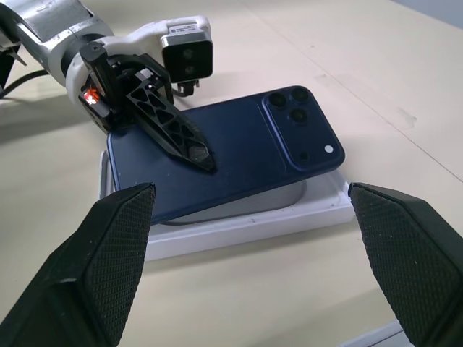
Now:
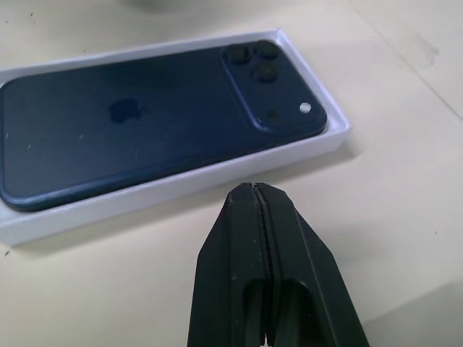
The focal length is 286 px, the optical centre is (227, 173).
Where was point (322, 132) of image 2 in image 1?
[332, 170]
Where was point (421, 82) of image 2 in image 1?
[407, 139]
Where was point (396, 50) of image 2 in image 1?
[386, 118]
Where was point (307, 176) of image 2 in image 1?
[324, 200]
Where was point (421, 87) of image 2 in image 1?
[408, 142]
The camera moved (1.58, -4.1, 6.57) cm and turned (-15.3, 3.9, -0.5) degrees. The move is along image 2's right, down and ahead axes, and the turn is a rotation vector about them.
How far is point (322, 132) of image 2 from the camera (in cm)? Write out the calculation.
Same point in image 1: (332, 170)
Lens distortion: small
Corrected for the turn = (332, 170) rotated by (15.3, -3.9, 0.5) degrees = (314, 93)
Parallax in y = 93 − 132 = -39 px
Pixels from centre = 93 − 173 = -80 px
Depth = (focal length × move down − pixels from centre × move ahead) / parallax = (286 × (-4.1) − (-80) × 6.57) / (-39) = (-1172.6 − (-525.6)) / (-39) = -647 / (-39) = 16.6 cm
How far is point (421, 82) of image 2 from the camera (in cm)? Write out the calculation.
Same point in image 1: (407, 139)
Lens distortion: small
Corrected for the turn = (407, 139) rotated by (15.3, -3.9, 0.5) degrees = (393, 62)
Parallax in x = 393 − 421 = -28 px
Pixels from centre = 393 − 227 = 166 px
Depth = (focal length × move right − pixels from centre × move ahead) / parallax = (286 × 1.58 − 166 × 6.57) / (-28) = (451.88 − 1090.62) / (-28) = -638.74 / (-28) = 22.8 cm
